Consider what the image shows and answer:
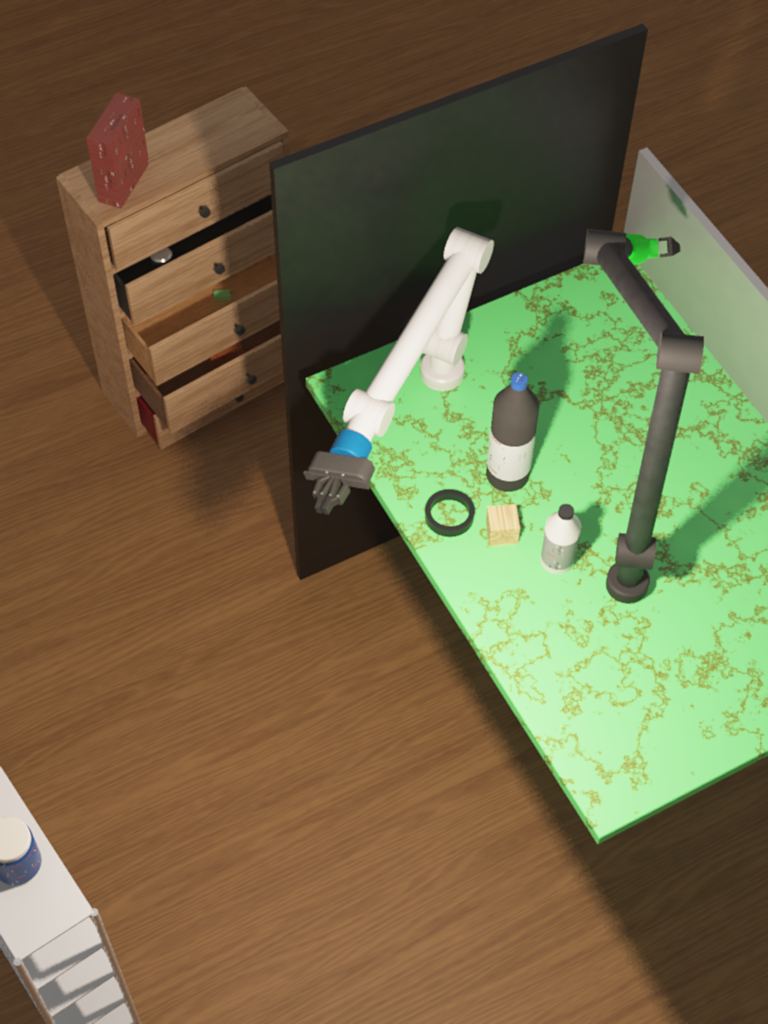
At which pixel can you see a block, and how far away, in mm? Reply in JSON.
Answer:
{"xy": [502, 525], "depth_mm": 3248}

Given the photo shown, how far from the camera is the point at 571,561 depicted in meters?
3.231

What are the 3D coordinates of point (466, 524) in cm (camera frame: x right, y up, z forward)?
(16.1, -2.4, 328.7)

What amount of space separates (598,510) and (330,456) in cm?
56.7

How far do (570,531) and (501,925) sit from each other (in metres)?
1.135

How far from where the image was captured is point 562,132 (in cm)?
342.1

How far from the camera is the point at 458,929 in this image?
382.0 centimetres

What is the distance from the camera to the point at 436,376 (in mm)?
3471

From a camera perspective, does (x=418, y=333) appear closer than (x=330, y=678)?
Yes

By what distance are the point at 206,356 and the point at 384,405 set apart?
3.882ft

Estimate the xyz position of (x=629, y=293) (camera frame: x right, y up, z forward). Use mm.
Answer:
(416, 371, 2852)

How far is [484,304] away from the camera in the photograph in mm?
3762

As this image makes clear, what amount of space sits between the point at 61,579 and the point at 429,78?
6.872ft

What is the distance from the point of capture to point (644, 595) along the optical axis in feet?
10.553

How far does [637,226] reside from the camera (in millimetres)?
3625

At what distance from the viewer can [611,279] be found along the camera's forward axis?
9.568 feet

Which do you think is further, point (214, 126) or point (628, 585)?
point (214, 126)
